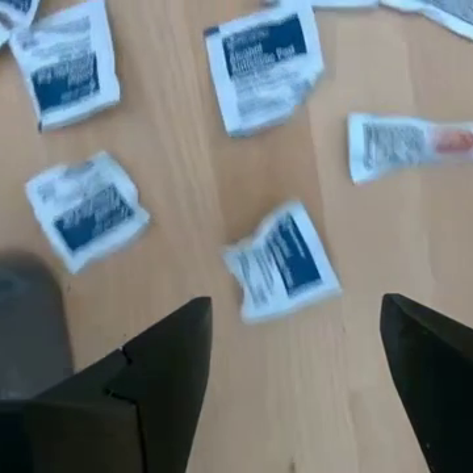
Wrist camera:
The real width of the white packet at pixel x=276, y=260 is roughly 0.044 m.
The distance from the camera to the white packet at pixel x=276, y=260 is 0.202 m.
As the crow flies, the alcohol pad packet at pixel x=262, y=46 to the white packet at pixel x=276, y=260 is 0.096 m.
